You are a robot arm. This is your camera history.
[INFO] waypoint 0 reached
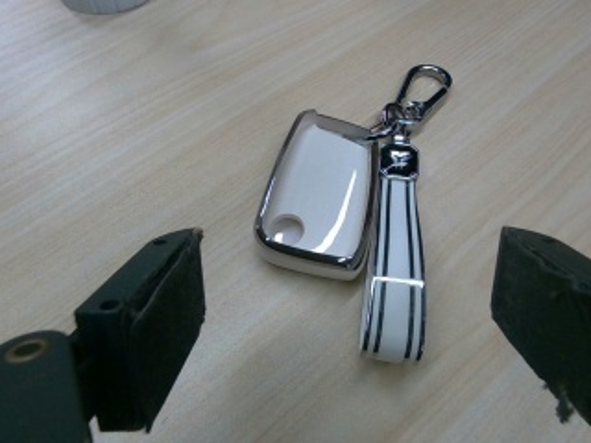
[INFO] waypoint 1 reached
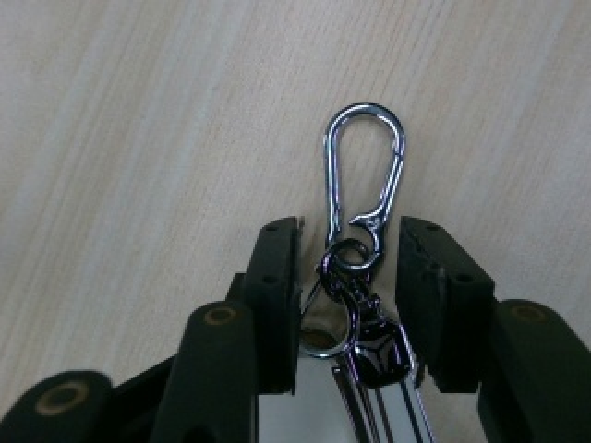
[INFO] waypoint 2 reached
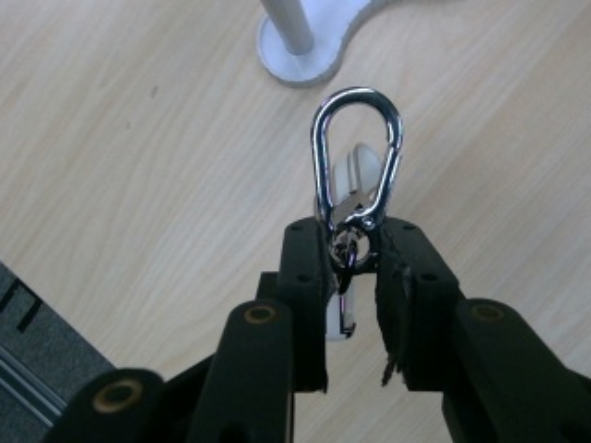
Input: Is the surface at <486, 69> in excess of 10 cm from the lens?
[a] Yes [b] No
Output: [a]
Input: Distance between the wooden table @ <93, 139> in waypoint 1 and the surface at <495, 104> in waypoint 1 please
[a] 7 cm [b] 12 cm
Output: [b]
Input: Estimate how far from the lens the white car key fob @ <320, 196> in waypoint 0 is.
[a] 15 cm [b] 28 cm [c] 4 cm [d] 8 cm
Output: [a]
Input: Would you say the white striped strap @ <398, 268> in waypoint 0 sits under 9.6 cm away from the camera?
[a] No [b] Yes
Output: [a]
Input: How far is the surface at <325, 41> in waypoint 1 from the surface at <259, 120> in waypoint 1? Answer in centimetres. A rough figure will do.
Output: 3 cm.
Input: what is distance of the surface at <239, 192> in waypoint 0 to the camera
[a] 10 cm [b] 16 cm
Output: [b]
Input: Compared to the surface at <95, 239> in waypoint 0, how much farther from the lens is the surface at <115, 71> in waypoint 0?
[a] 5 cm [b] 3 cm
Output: [a]
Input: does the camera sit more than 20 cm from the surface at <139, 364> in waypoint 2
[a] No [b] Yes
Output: [b]
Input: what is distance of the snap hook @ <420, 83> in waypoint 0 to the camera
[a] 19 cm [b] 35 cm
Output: [a]
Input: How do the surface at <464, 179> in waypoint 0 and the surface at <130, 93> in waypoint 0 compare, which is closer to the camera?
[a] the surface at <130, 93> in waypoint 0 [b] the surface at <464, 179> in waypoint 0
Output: [b]
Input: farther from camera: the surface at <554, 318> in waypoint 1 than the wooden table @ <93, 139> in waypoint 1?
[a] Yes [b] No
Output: [b]
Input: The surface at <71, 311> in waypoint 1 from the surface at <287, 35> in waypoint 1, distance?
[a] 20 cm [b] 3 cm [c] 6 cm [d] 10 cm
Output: [d]
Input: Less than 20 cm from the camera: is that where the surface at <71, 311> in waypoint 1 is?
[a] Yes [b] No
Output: [a]
